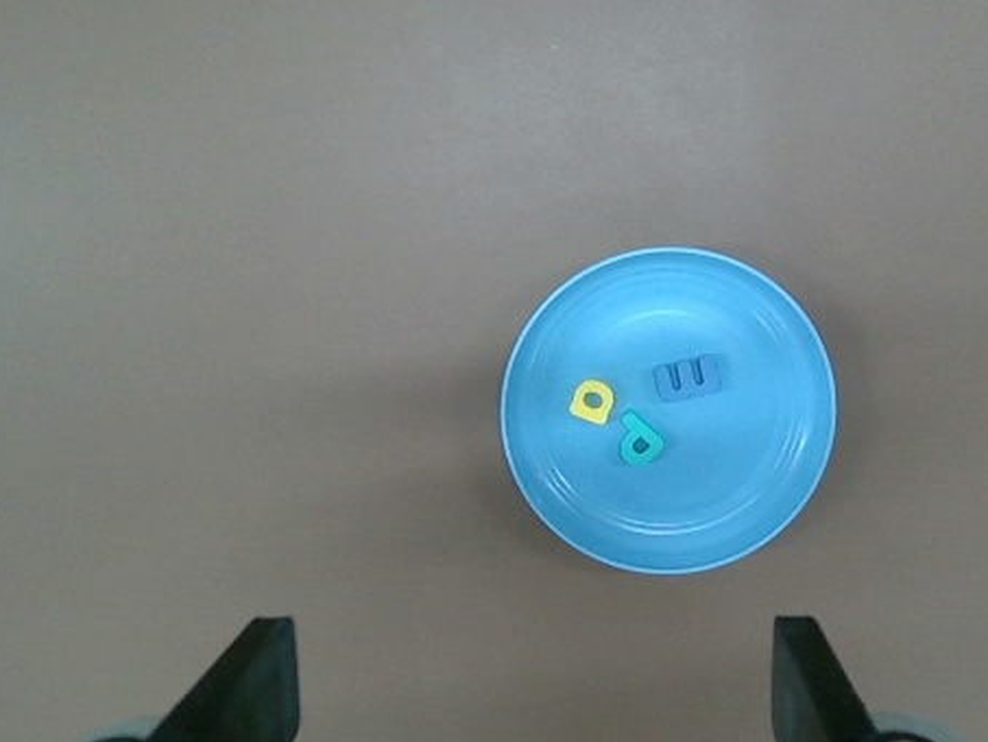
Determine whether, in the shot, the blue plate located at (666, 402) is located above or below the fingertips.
Above
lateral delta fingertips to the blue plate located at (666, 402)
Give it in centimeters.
Right 5.7 cm
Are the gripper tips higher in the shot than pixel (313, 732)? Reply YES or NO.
YES
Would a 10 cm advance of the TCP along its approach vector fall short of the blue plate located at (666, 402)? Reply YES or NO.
YES
